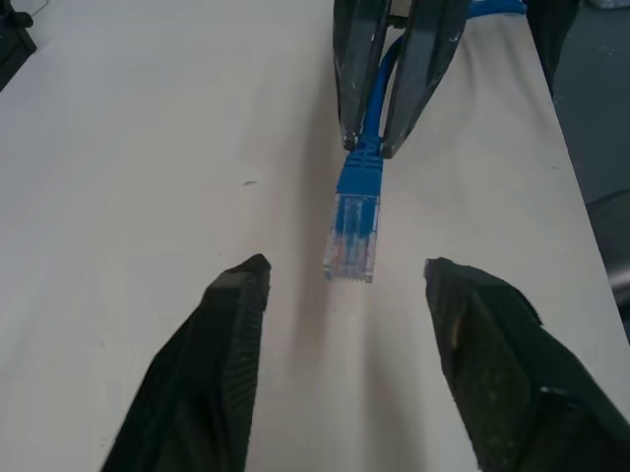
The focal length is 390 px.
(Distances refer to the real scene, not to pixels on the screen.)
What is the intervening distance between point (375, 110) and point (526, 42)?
8.45 inches

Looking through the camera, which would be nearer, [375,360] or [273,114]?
[375,360]

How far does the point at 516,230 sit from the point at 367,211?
0.343 feet

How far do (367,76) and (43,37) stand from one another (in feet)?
0.975

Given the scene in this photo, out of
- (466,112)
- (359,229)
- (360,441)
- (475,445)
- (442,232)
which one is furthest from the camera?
(466,112)

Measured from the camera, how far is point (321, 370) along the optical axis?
5.61 inches

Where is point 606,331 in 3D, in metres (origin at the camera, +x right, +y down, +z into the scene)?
(0.114, 0.037, 0.149)

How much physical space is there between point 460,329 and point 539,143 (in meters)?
0.176

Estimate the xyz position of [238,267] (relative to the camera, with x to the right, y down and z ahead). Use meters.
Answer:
(-0.019, 0.008, 0.097)

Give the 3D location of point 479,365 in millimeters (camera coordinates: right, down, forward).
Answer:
(30, 24, 71)

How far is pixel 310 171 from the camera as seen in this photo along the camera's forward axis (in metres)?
0.202

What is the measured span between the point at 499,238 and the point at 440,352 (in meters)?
0.102

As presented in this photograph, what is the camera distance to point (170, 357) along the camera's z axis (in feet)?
0.216

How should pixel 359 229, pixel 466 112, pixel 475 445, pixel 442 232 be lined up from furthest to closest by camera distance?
pixel 466 112 > pixel 442 232 > pixel 359 229 > pixel 475 445

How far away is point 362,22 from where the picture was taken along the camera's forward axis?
0.112 meters

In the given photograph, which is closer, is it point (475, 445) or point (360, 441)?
point (475, 445)

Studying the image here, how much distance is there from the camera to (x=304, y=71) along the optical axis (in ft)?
0.827

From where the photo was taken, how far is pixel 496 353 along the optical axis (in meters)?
0.066

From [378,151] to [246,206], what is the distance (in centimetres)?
9.2

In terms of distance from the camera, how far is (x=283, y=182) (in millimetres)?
198

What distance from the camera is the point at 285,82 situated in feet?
0.806

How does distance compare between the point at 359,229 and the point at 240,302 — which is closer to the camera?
the point at 240,302

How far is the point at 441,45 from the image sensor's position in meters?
0.108
